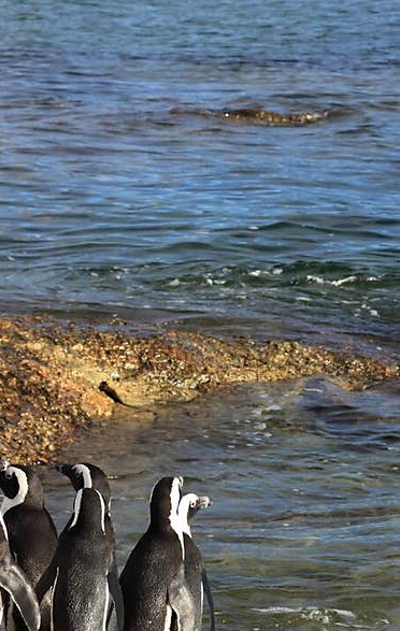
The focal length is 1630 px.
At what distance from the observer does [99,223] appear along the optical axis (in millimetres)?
23229

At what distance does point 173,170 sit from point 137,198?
88.5 inches

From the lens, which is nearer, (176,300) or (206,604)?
(206,604)

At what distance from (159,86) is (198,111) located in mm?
3470

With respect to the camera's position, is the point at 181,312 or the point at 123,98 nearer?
the point at 181,312

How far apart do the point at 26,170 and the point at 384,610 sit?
50.5ft

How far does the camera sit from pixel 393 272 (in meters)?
21.3

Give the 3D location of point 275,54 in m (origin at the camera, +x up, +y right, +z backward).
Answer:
(6.82, 1.98, -42.14)

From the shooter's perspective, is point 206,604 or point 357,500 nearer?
point 206,604

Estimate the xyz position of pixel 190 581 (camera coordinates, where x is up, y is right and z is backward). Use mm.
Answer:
(-1655, -56, -10393)

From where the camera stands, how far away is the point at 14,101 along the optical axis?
1298 inches

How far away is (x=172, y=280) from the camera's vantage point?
20.7 meters

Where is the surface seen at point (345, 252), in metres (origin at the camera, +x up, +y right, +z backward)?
(0.86, 1.99, -22.20)

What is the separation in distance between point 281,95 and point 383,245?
13210 mm

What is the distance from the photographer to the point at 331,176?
26976 mm

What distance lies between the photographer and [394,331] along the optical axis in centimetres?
1919

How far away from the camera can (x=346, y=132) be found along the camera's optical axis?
102 ft

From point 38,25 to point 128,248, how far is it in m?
25.4

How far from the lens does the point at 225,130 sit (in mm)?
30709

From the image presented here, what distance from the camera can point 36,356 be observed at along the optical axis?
1660 centimetres

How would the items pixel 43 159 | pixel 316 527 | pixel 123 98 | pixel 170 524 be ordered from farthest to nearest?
pixel 123 98, pixel 43 159, pixel 316 527, pixel 170 524

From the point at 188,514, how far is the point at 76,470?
0.79m

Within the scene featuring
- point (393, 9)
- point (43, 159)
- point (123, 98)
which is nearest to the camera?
point (43, 159)
